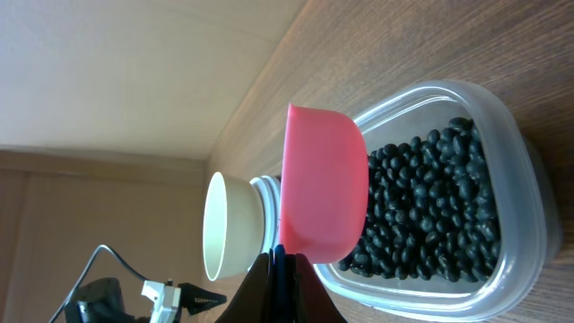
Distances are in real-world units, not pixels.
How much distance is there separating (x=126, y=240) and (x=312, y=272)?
3.784 ft

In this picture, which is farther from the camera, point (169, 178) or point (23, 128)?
point (169, 178)

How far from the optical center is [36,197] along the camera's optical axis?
97.2cm

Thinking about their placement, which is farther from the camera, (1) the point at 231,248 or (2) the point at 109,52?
(2) the point at 109,52

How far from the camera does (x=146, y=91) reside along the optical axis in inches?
27.48

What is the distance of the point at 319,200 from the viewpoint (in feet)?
0.38

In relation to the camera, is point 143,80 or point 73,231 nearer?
point 143,80

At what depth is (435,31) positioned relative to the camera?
23.2 centimetres

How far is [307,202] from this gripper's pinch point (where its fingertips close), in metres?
0.03

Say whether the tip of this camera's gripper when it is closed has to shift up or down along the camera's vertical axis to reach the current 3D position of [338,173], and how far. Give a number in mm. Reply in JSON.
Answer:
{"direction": "up", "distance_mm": 30}

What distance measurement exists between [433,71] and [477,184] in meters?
0.12

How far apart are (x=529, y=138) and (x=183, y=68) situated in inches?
24.20

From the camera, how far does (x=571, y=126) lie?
15.1 centimetres

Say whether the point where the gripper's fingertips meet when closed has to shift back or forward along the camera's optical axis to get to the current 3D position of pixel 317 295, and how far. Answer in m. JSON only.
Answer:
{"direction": "back", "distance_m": 0.030}

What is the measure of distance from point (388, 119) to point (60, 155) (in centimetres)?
120.6

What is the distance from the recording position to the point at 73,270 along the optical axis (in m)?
0.96

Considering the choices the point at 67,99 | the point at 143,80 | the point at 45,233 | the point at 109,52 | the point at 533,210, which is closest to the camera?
the point at 533,210

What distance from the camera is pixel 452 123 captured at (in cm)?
16.2

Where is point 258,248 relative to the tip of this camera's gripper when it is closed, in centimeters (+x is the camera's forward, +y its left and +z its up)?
(32.6, 3.6, -9.3)

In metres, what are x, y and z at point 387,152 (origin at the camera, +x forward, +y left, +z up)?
(0.198, -0.070, 0.006)

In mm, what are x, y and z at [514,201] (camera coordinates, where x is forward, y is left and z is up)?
(109, -87, -15)

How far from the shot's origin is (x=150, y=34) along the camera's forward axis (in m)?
0.53

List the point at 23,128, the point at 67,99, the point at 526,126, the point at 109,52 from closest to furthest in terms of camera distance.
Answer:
the point at 526,126 < the point at 109,52 < the point at 67,99 < the point at 23,128

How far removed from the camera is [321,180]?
116mm

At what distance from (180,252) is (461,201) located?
1117 millimetres

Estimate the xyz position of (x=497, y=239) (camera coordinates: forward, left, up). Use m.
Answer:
(0.136, -0.101, -0.037)

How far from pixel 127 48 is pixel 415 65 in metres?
0.54
